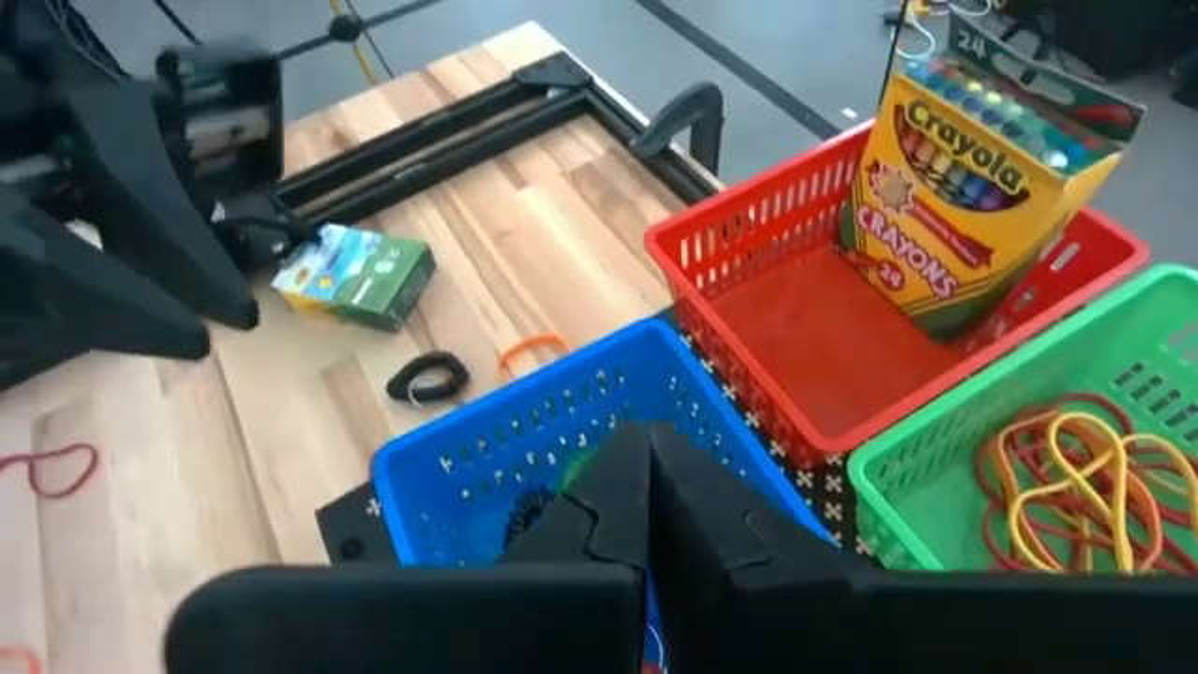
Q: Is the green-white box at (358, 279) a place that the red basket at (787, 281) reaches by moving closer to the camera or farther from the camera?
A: farther
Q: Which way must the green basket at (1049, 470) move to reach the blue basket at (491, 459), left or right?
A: left
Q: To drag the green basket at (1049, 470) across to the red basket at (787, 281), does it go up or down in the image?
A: up
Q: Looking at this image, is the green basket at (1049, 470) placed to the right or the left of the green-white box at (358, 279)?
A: right
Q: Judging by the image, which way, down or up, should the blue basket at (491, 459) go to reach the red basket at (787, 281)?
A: up
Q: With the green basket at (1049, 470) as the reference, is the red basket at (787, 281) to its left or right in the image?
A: left
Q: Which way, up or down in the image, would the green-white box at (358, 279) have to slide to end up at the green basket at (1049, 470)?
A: down
